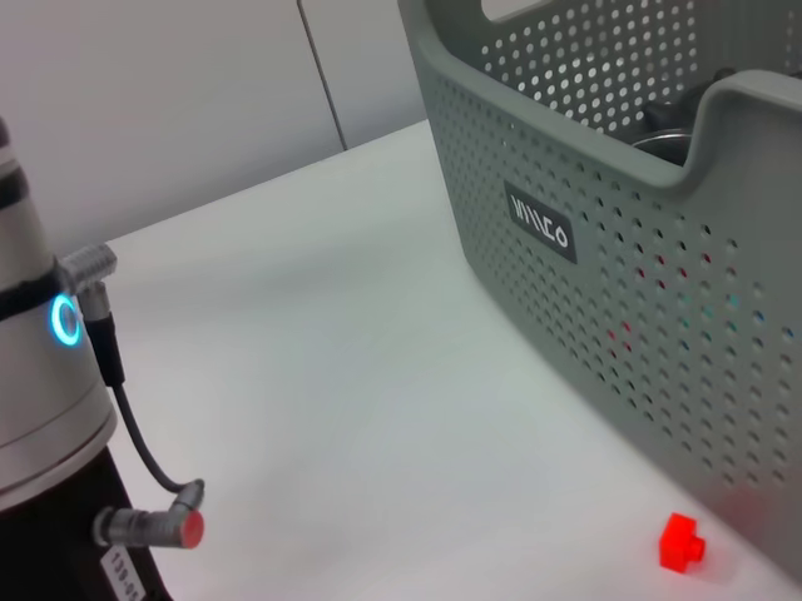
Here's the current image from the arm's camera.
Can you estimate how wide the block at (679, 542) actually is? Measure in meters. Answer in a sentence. Width-wise, the block at (679, 542) comes in at 0.017 meters.
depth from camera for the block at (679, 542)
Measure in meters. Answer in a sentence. From the lens, the block at (679, 542) is about 0.285 meters away.
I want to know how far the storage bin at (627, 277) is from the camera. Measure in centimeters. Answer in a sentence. The camera sees the storage bin at (627, 277) at a depth of 27.0 centimeters.
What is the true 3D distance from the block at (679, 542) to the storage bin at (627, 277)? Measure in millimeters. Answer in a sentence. The block at (679, 542) and the storage bin at (627, 277) sit about 103 millimeters from each other.
